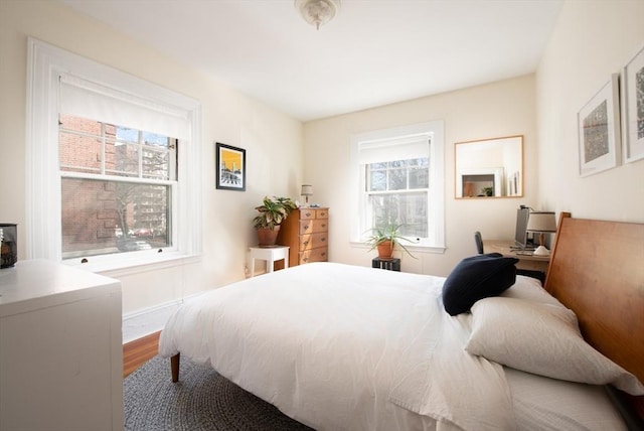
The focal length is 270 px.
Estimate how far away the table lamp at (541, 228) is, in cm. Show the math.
Endpoints: (541, 211), (541, 255)
True size ≈ 34.4 cm
Apparent size = 255 - 211 = 44 px
Depth = focal length * true size / apparent size = 270 * 34.4 / 44 = 211.1 cm
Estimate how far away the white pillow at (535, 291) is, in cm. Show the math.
Endpoints: (500, 295), (563, 307)
True size ≈ 33.7 cm
Apparent size = sqrt((563 - 500)^2 + (307 - 295)^2) = 64 px
Depth = focal length * true size / apparent size = 270 * 33.7 / 64 = 142.2 cm
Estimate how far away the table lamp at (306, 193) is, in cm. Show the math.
Endpoints: (307, 184), (307, 206)
True size ≈ 33.8 cm
Apparent size = 206 - 184 = 22 px
Depth = focal length * true size / apparent size = 270 * 33.8 / 22 = 414.8 cm
